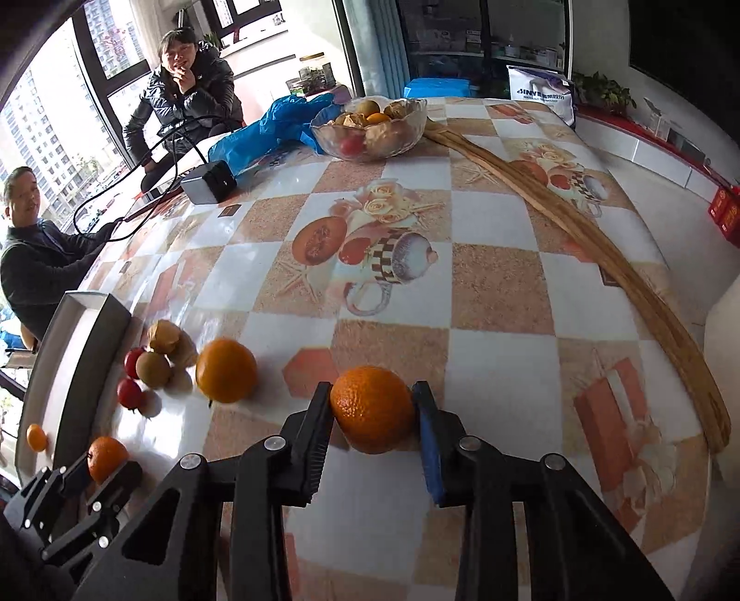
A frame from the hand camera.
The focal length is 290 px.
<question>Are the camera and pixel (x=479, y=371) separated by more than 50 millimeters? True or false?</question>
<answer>true</answer>
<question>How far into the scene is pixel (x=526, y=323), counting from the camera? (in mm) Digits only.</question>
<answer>143</answer>
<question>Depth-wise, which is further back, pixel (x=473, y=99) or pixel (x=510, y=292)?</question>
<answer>pixel (x=473, y=99)</answer>
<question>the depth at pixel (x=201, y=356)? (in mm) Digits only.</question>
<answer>131</answer>
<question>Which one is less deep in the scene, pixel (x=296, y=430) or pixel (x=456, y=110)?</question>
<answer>pixel (x=296, y=430)</answer>
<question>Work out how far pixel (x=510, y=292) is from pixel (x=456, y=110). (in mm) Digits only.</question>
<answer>336</answer>
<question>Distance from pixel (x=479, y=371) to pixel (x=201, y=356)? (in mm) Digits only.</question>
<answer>145</answer>
